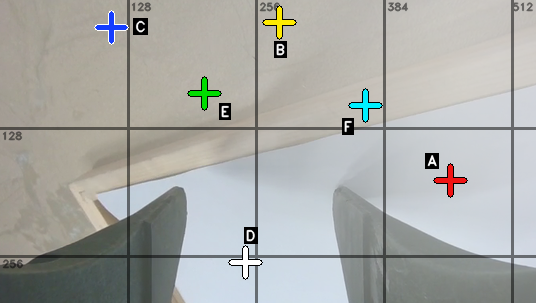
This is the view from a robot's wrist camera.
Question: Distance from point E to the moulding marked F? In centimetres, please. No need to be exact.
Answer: 8

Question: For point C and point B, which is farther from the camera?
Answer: point C

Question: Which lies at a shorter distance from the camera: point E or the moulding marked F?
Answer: moulding marked F

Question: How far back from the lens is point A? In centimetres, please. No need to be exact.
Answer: 14

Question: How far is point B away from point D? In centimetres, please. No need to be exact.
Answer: 14

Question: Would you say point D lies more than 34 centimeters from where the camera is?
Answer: no

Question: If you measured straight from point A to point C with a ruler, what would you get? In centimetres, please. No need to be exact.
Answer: 17

